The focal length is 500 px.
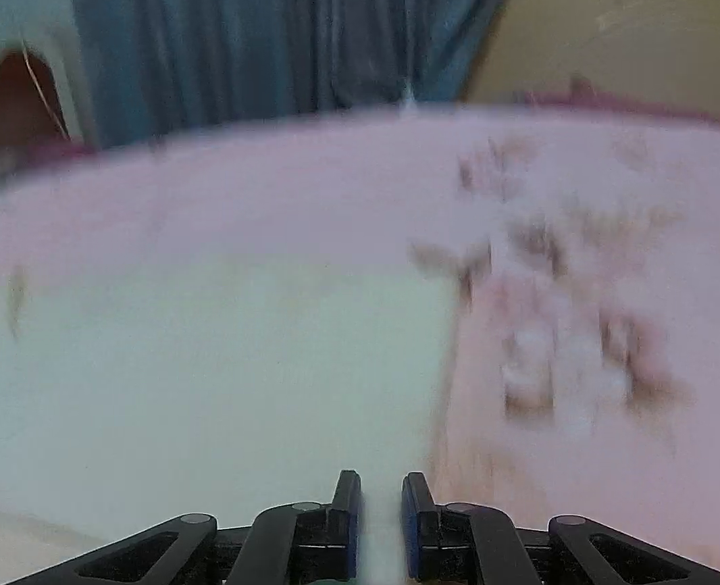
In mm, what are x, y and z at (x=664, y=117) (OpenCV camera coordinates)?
(908, -569, 1265)

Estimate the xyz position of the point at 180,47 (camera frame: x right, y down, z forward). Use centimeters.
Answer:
(-52.1, -72.4, 127.5)

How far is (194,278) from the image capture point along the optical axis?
265 mm

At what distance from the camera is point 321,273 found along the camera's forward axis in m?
0.26

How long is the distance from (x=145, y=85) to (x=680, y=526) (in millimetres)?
1582

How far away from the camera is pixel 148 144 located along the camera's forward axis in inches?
56.48

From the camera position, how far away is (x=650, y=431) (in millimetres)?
170

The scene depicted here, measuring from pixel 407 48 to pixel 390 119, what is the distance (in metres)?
1.05

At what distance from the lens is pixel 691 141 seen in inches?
16.28

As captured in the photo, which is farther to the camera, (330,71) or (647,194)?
(330,71)

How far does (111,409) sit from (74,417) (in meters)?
0.02

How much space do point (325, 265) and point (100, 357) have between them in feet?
0.41

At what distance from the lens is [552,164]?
0.36 meters

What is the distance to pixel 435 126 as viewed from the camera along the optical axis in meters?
0.41

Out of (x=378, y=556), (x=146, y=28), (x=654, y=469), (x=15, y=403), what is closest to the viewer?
(x=378, y=556)

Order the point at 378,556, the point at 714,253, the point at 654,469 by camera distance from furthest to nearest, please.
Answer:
the point at 714,253 > the point at 654,469 > the point at 378,556

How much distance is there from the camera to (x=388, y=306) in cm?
23.7

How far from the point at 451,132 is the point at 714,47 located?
1.47 meters

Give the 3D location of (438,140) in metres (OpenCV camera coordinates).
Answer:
(0.062, -0.124, 0.394)

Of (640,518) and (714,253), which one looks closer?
(640,518)

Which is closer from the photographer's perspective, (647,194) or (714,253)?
(714,253)

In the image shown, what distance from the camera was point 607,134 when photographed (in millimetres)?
410

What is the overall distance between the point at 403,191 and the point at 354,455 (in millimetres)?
207
